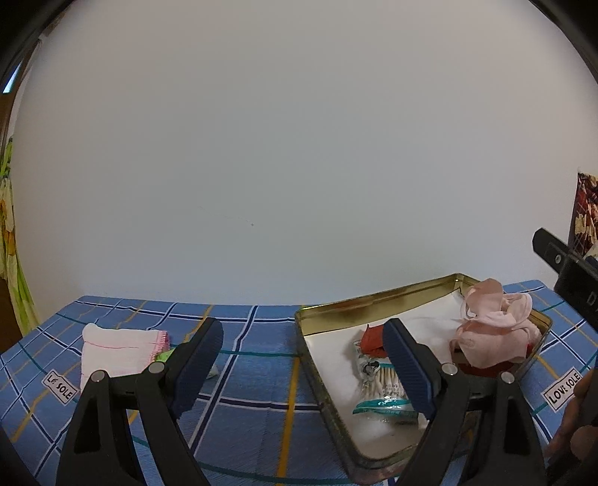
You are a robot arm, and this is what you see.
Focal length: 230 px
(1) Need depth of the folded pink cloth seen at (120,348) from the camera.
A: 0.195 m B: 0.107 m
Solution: A
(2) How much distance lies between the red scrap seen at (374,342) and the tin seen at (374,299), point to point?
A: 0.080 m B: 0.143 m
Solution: A
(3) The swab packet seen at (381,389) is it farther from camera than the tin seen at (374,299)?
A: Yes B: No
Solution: B
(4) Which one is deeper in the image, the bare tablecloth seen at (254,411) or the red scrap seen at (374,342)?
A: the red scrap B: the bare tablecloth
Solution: A
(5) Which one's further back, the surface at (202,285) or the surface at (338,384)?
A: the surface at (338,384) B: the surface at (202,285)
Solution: B
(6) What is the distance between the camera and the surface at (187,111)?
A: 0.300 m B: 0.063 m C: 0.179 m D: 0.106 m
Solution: A
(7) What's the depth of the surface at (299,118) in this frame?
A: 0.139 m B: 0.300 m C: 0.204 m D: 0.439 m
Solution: B
